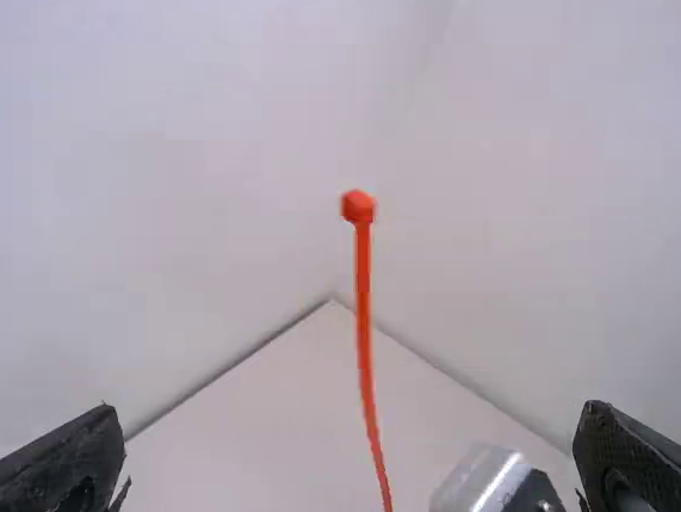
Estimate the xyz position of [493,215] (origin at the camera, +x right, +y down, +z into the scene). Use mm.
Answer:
(293, -78, 890)

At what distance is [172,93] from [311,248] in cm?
46.8

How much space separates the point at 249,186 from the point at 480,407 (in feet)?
2.218

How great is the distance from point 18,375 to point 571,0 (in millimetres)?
907

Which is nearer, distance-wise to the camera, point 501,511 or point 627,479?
point 627,479

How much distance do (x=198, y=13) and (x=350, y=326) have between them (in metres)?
0.749

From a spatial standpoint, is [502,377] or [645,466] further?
[502,377]

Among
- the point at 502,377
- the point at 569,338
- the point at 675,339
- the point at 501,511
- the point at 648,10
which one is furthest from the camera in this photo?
the point at 502,377

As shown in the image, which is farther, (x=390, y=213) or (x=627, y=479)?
(x=390, y=213)

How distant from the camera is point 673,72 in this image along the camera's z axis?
0.700 meters

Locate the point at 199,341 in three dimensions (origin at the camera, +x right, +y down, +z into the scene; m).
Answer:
(-0.205, 0.125, 0.680)

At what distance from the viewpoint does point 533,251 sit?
86.9 cm

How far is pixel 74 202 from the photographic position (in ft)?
1.287

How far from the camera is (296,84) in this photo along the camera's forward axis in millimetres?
576

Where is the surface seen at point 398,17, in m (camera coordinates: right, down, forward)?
(0.089, -0.364, 0.707)

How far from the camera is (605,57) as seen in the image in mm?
738

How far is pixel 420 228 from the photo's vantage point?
3.177 ft

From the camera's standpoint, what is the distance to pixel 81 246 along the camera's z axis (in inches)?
16.67

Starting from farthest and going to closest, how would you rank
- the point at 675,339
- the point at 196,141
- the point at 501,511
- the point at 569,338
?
the point at 569,338 → the point at 675,339 → the point at 196,141 → the point at 501,511

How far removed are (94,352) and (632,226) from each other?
0.826 metres

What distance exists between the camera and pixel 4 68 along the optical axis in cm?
29.6

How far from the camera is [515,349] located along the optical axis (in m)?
0.934

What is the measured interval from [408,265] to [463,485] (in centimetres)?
82.9
